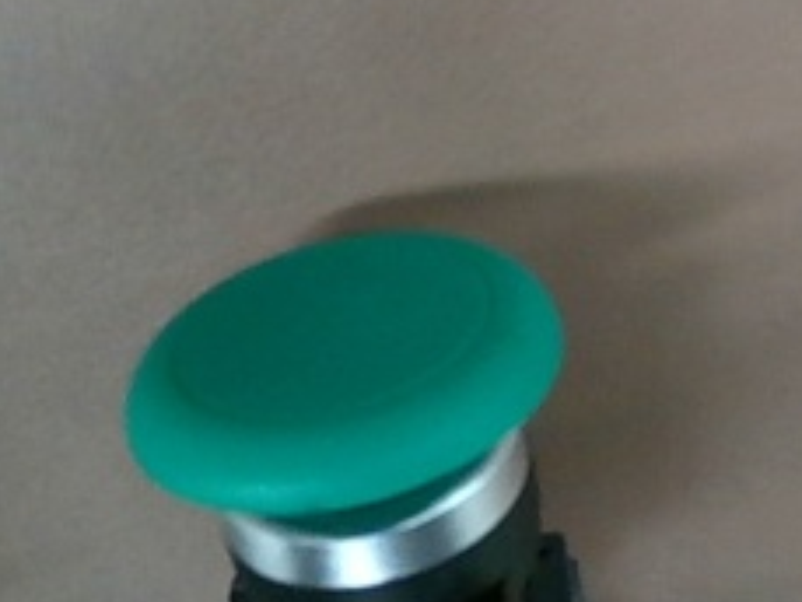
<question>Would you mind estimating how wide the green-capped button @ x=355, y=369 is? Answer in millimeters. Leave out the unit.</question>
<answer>37</answer>
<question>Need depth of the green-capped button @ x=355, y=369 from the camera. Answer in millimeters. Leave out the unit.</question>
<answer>112</answer>
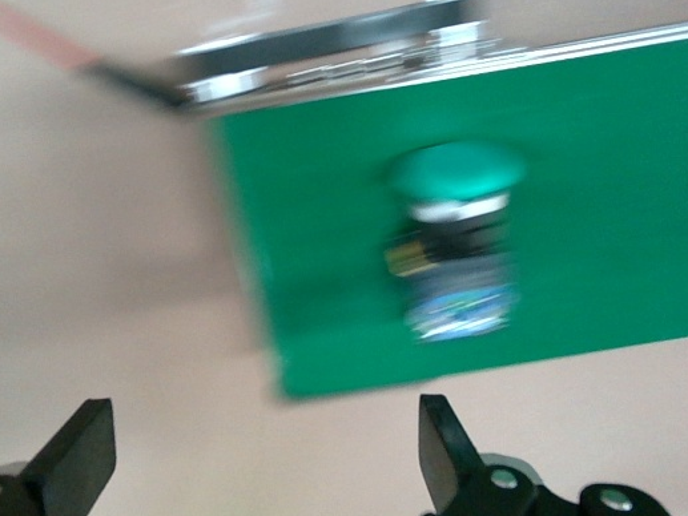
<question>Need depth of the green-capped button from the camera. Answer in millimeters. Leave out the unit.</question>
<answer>210</answer>
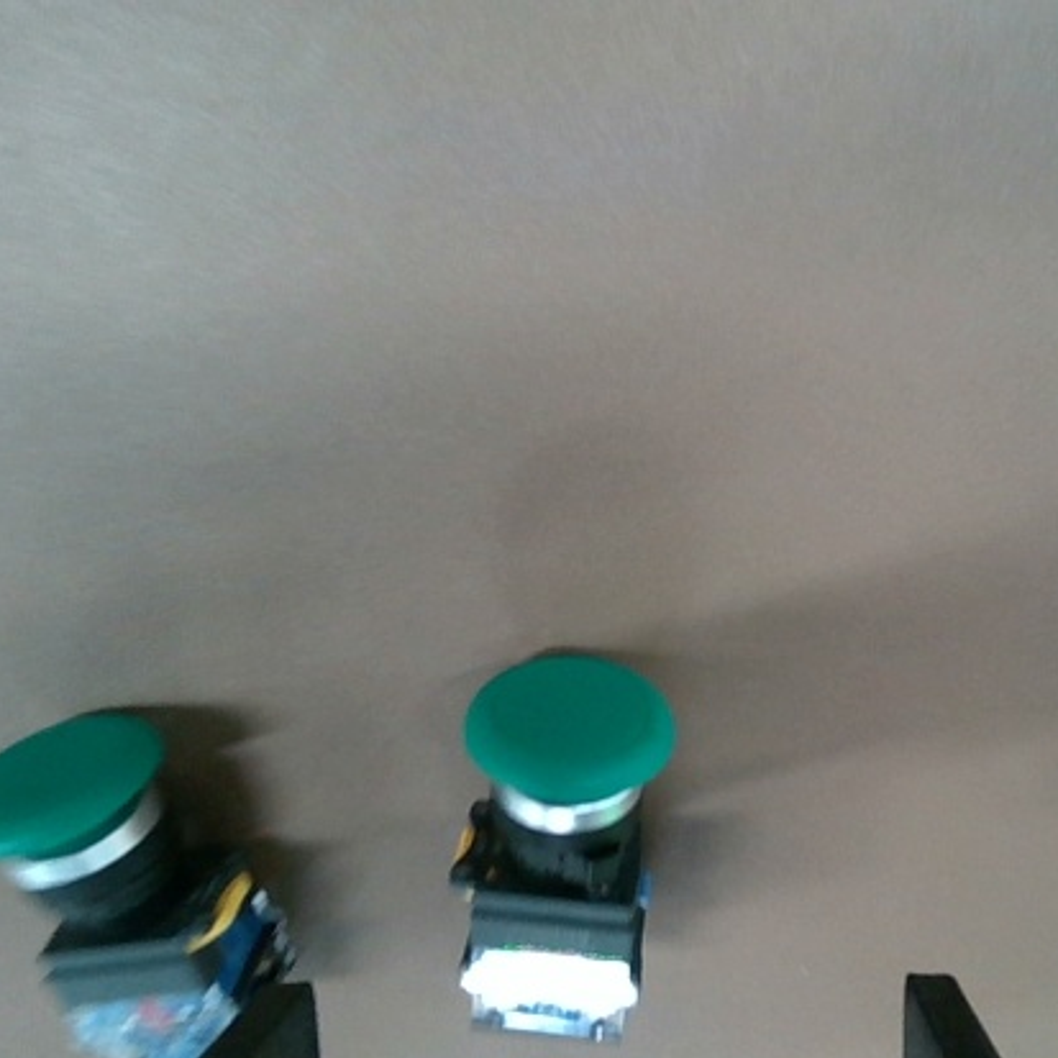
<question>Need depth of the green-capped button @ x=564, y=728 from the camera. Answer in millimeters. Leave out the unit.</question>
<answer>179</answer>
